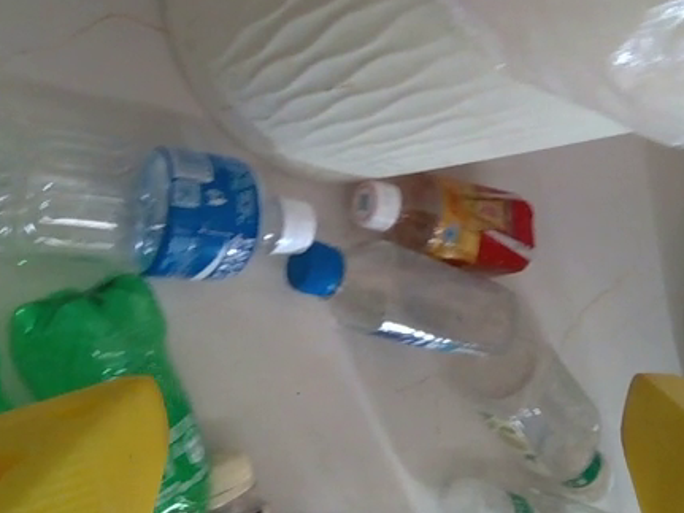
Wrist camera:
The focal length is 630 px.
Input: If someone accidentally deleted half the image and the green plastic bottle at 76,339 survived, which half went, right or left?
Output: Right.
Input: If a vertical line is drawn on the image halfway between the red-labelled bottle at 475,227 and the green plastic bottle at 76,339, is the red-labelled bottle at 475,227 to its right or left?
Output: Right.
